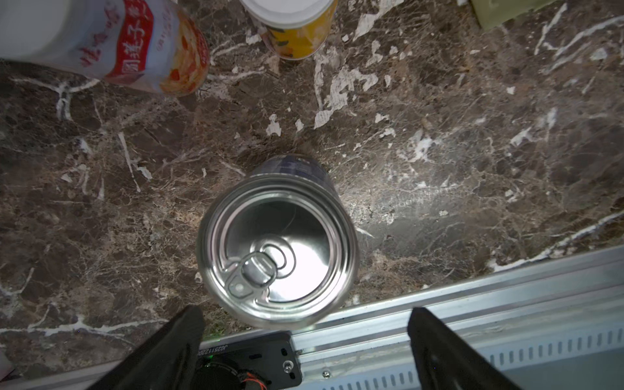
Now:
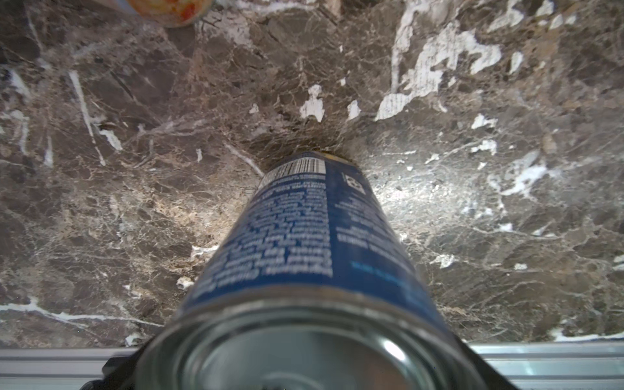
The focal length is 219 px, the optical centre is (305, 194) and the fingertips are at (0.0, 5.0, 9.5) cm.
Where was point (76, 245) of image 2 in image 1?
[117, 259]
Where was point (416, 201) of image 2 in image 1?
[355, 177]
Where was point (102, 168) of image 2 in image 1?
[138, 194]
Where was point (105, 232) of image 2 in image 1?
[139, 244]
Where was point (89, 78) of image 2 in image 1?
[131, 135]
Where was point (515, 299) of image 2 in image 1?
[450, 240]
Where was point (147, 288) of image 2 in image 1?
[172, 287]
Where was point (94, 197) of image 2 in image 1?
[132, 217]
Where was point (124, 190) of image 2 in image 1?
[154, 207]
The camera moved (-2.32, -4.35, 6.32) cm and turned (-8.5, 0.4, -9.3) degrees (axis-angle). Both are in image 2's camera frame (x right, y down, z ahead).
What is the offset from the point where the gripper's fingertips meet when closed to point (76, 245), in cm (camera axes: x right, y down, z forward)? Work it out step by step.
In image 1: (117, 259)
Lens distortion: small
Corrected for the turn = (117, 259) rotated by (8.5, -0.4, 9.3) degrees = (113, 195)
Parallax in y = 195 − 245 = -50 px
Pixels from centre = 195 − 194 = 1 px
Depth = (focal length × move down − pixels from centre × move ahead) ÷ parallax = (219 × (-4.35) − 1 × 6.32) ÷ (-50) = (-952.65 − 6.32) ÷ (-50) = -958.97 ÷ (-50) = 19.2 cm
Right of the camera ≈ -20.1 cm
Down from the camera ≈ 4.2 cm
Offset = (right, down, depth) − fingertips = (-20.1, 4.2, 19.2) − (0.0, 5.0, 9.5) = (-20.1, -0.8, 9.7) cm
Between the fingers? no
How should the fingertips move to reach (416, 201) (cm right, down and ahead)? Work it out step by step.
In image 1: (355, 177)
Lens distortion: small
Corrected for the turn = (355, 177) rotated by (8.5, -0.4, 9.3) degrees = (359, 152)
Parallax in x = 359 − 416 = -57 px
Pixels from centre = 359 − 305 = 54 px
Depth = (focal length × move right − pixels from centre × move ahead) ÷ parallax = (219 × (-2.32) − 54 × 6.32) ÷ (-57) = (-508.08 − 341.28) ÷ (-57) = -849.36 ÷ (-57) = 14.9 cm
Right of the camera = (x − centre x) × depth ÷ focal length = (416 − 305) × 14.9 ÷ 219 = 7.6 cm
Down from the camera = (y − centre y) × depth ÷ focal length = (201 − 194) × 14.9 ÷ 219 = 0.5 cm
Offset = (right, down, depth) − fingertips = (7.6, 0.5, 14.9) − (0.0, 5.0, 9.5) = (7.6, -4.5, 5.4) cm
Between the fingers? no
